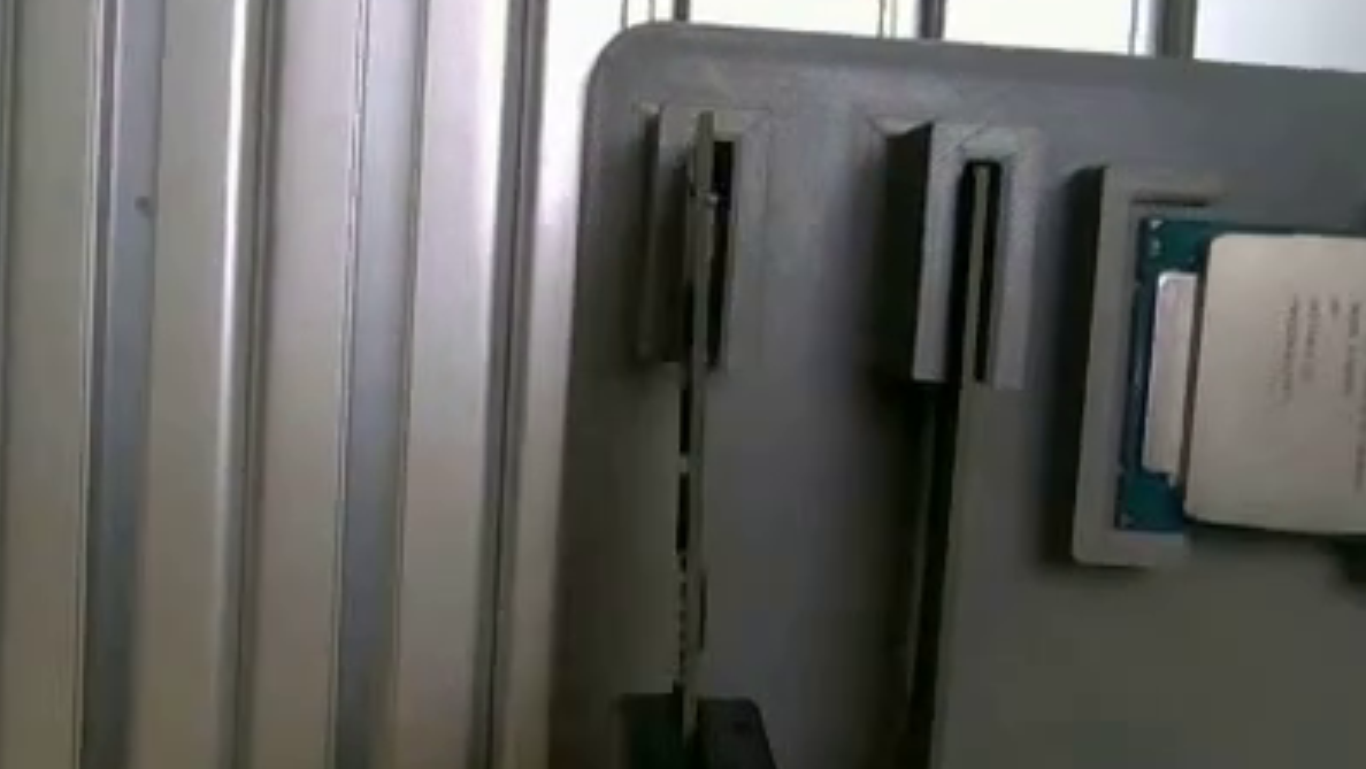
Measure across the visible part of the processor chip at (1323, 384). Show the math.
Actual size ≈ 4.1 cm
Opposite edges: (1311, 532), (1335, 240)
Apparent size = √((1335 − 1311)² + (532 − 240)²) = 293 px
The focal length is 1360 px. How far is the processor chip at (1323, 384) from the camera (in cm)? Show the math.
Distance = focal length × actual size ÷ apparent size = 1360 × 4.1 ÷ 293 = 19.0 cm
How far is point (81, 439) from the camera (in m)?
0.210
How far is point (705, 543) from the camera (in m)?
0.203
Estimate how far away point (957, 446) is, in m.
0.190
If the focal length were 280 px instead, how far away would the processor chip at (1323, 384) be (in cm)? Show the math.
Distance = focal length × actual size ÷ apparent size = 280 × 4.1 ÷ 293 = 3.9 cm
